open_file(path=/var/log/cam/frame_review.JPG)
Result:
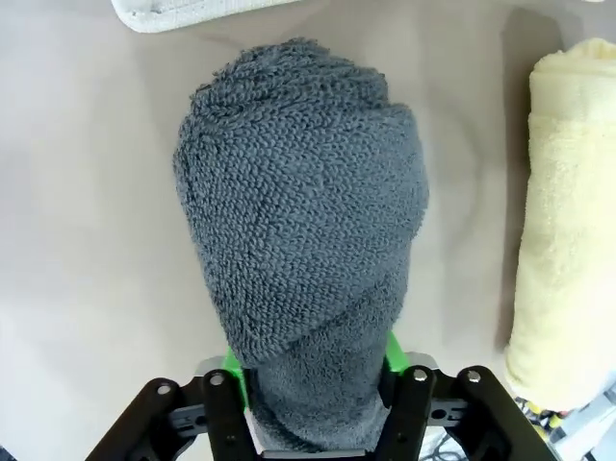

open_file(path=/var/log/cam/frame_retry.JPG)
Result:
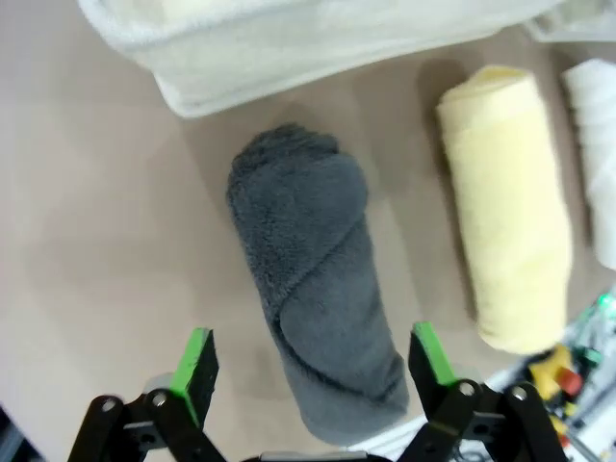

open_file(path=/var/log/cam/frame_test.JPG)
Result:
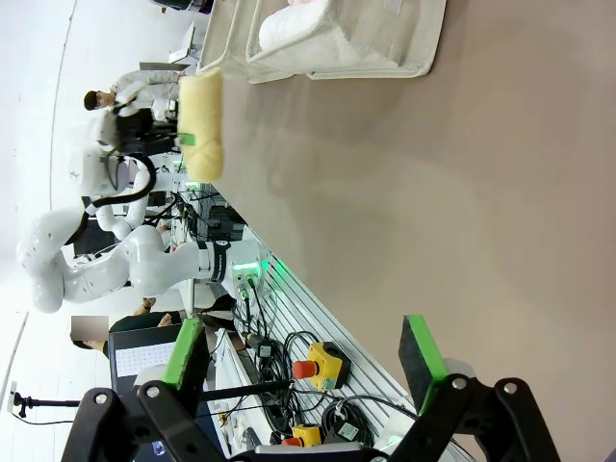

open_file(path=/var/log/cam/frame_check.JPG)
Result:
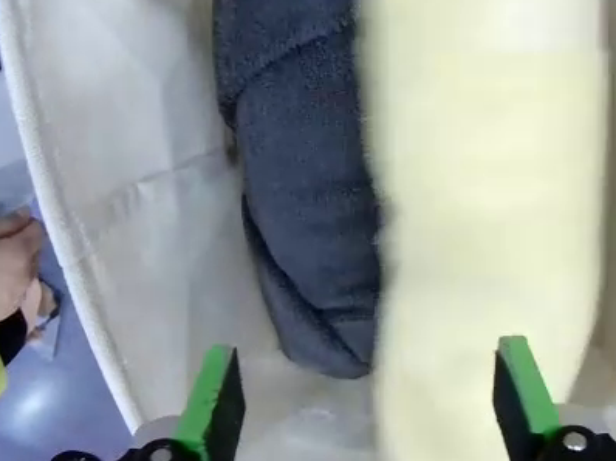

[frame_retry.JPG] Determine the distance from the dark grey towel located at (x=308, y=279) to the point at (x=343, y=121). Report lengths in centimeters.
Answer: Around 12.0 centimetres, point to point.
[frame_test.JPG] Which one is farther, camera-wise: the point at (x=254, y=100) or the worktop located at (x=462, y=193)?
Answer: The point at (x=254, y=100) is the more distant one.
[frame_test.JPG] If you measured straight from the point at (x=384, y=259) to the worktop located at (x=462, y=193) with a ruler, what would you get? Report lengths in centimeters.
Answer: Somewhere around 12.4 centimetres.
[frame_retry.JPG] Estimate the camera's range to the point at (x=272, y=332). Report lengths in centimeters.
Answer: Approximately 19.4 centimetres.
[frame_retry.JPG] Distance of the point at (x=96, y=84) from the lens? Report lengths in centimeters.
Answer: 19.6 centimetres, roughly.
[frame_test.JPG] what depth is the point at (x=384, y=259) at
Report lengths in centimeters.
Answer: 38.3 centimetres or so.
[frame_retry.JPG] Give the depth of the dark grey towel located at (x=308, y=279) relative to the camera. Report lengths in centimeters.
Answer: Its depth is about 17.6 centimetres.
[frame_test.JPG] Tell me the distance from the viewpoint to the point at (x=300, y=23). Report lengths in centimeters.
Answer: Its depth is about 34.4 centimetres.
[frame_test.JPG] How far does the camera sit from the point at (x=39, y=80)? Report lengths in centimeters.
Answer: I'd say 268.7 centimetres.
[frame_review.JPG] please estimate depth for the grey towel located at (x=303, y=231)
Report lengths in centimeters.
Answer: The camera is 8.7 centimetres from the grey towel located at (x=303, y=231).
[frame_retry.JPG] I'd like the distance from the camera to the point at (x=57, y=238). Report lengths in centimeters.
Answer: Close to 21.1 centimetres.
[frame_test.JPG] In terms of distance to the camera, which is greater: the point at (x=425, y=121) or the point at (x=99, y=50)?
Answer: That's the point at (x=99, y=50).
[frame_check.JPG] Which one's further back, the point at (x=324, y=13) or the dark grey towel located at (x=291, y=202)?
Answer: My answer is the dark grey towel located at (x=291, y=202).
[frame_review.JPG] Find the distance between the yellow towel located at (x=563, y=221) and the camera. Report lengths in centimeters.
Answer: Depth: 13.3 centimetres.
